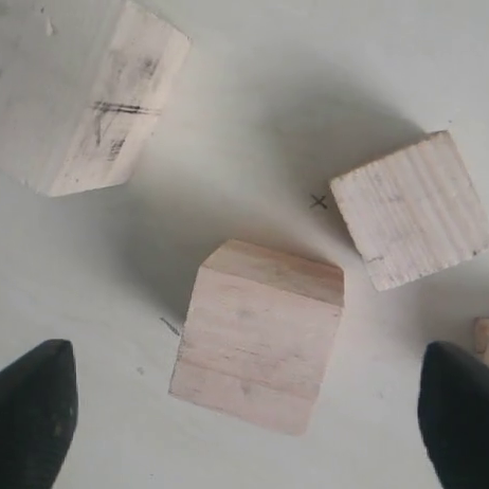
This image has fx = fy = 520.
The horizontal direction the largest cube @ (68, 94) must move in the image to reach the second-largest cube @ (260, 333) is right.
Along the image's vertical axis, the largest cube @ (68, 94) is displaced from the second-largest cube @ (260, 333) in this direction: up.
